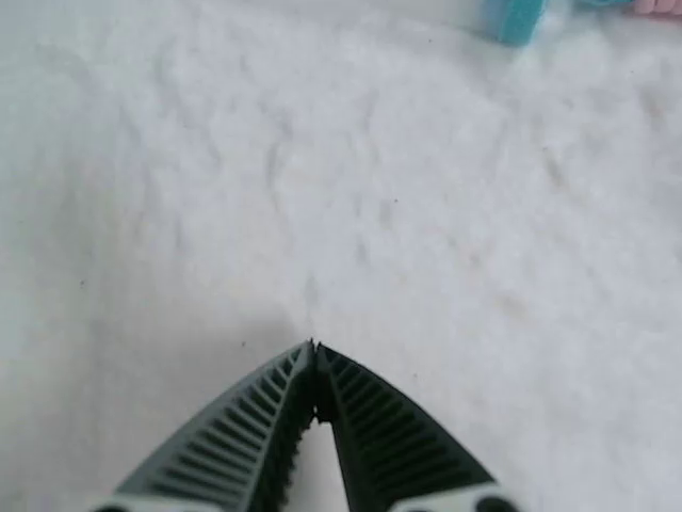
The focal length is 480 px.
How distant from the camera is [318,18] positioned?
158 millimetres

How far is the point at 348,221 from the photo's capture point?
0.143m

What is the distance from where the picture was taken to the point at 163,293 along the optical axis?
0.147 m

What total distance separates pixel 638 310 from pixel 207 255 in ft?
0.401

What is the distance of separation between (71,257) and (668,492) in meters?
0.180

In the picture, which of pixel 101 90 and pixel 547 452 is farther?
pixel 101 90

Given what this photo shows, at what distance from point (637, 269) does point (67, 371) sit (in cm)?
16.6

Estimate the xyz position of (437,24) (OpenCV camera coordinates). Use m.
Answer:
(0.030, -0.073, 0.151)

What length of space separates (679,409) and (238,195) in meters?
0.134

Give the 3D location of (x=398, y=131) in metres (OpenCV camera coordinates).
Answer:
(0.018, -0.038, 0.147)

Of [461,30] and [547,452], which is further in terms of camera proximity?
[461,30]

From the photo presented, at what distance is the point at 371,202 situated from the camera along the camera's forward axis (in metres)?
0.144

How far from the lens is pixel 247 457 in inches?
3.42

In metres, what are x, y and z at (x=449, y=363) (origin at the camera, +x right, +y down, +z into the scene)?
(0.030, 0.029, 0.132)

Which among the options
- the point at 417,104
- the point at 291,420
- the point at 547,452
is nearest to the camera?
the point at 291,420

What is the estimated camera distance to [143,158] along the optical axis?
15.7 centimetres

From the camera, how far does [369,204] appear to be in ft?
0.471

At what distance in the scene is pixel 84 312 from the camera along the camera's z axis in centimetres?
14.9

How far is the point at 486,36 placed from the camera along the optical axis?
0.487ft

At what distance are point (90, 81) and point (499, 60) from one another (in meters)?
0.135

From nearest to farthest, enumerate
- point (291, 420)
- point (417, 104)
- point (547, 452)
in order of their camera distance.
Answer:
point (291, 420) → point (547, 452) → point (417, 104)

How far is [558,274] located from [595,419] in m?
0.038

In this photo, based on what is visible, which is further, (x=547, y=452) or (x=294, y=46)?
(x=294, y=46)
